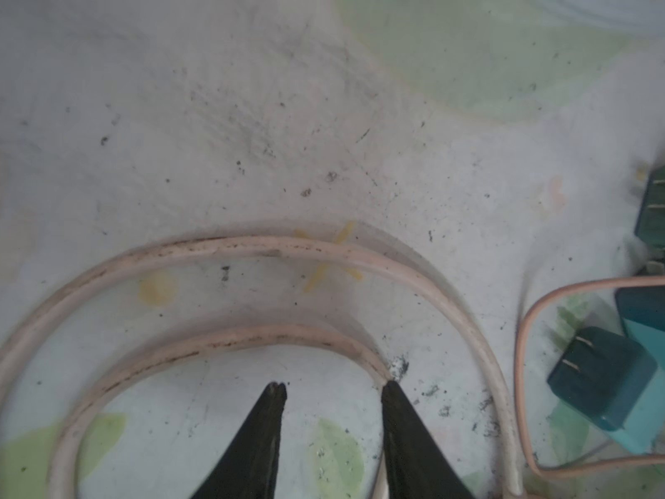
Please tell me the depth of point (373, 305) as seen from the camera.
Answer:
122 mm from the camera.
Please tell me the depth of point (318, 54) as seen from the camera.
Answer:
102 mm from the camera.
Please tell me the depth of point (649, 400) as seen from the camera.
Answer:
137 mm from the camera.
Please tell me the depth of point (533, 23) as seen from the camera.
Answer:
122 mm from the camera.
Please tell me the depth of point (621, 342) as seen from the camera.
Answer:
139 mm from the camera.
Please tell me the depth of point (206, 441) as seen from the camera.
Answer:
112 mm from the camera.
